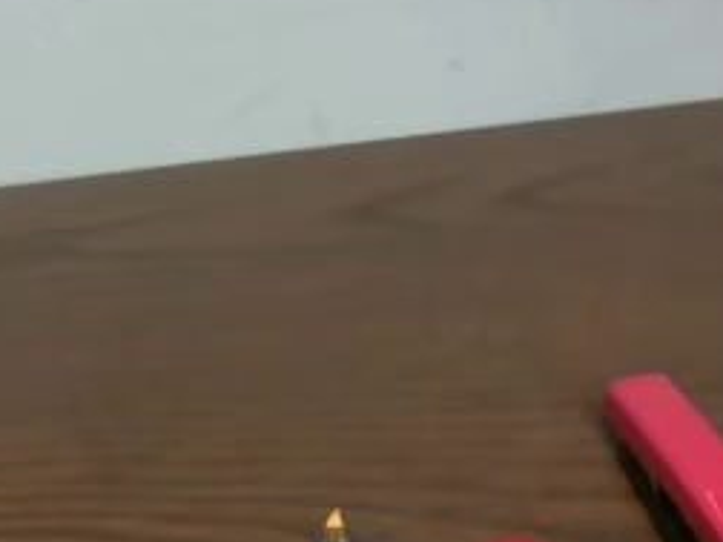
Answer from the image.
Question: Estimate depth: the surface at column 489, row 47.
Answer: 59.8 centimetres

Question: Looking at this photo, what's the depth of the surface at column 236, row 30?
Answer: 59.3 centimetres

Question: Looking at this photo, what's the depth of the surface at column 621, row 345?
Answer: 40.5 centimetres

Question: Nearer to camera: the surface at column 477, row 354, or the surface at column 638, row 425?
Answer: the surface at column 638, row 425

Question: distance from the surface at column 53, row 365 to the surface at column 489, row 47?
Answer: 33.3 centimetres

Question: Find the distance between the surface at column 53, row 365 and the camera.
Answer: 44.0 centimetres

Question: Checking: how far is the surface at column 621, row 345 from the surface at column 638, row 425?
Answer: 8.8 centimetres

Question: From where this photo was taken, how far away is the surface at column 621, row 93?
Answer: 61.3 centimetres

